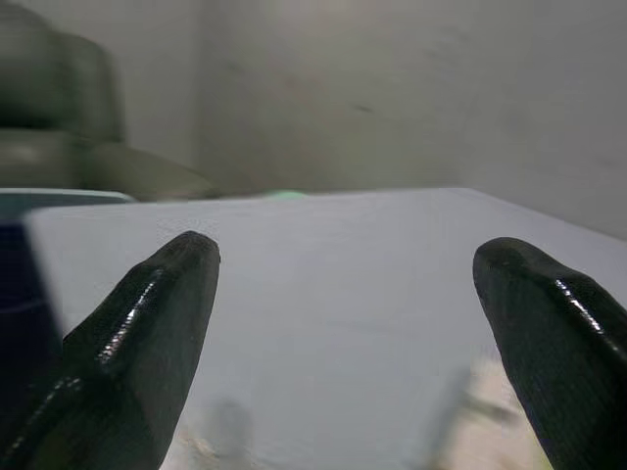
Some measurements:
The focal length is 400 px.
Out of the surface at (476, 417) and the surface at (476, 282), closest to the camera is the surface at (476, 282).
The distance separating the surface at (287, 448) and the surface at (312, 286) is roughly 6.3 in.
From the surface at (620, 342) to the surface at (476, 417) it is 6.8 in.
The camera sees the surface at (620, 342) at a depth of 2.4 in.
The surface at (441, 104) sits 35.6 in from the camera.
